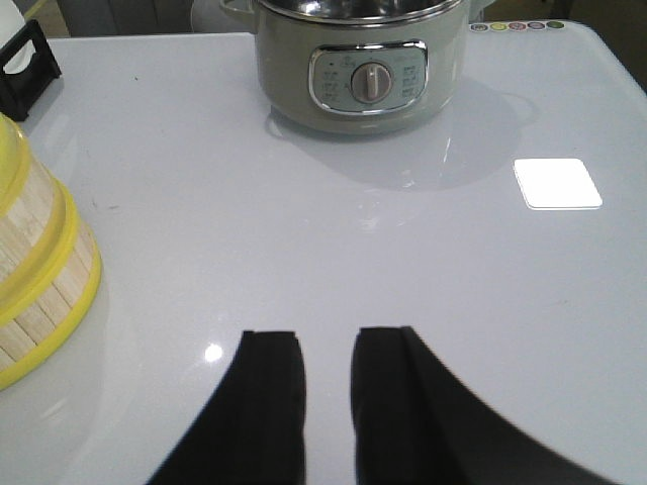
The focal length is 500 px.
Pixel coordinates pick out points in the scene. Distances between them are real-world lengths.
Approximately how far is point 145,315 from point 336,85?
0.287m

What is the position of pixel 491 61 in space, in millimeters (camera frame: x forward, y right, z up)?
(701, 240, 237)

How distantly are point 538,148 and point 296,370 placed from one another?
53.6cm

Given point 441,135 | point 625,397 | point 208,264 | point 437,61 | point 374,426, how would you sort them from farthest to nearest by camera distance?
point 441,135 > point 437,61 > point 208,264 > point 625,397 > point 374,426

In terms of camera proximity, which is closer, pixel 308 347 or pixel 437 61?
pixel 308 347

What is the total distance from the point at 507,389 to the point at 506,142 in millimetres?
308

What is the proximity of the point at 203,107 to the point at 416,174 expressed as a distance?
293mm

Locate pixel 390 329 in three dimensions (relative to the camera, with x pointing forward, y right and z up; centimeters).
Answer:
(12.1, 1.7, -2.4)

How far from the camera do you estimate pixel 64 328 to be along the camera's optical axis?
1.310 feet

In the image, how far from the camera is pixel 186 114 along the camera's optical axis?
0.635 meters

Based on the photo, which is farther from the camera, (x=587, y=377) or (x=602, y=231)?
(x=602, y=231)

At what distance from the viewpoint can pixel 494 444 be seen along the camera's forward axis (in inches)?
2.87

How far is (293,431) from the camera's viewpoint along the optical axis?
0.081m

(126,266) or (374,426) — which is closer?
(374,426)

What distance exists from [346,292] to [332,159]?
7.46 inches

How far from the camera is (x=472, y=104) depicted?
0.626m

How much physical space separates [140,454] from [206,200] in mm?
256

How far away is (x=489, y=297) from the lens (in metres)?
0.418

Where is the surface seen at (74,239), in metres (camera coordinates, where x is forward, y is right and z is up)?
(0.407, -0.200, -0.007)

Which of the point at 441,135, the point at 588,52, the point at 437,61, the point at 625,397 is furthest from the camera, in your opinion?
the point at 588,52

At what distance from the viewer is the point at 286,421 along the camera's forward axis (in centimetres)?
8.3

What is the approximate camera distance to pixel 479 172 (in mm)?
534

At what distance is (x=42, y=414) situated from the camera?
362 mm
